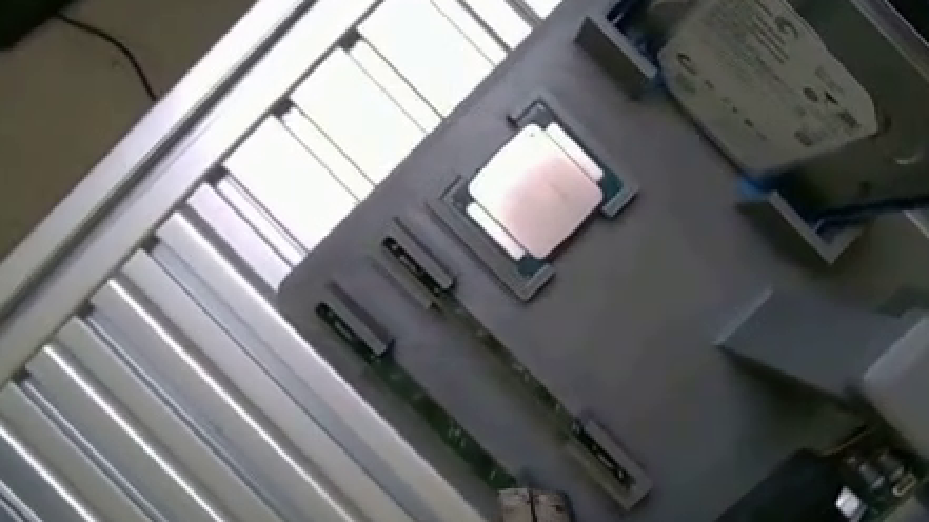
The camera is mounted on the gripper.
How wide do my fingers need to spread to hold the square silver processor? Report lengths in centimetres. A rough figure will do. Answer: 5
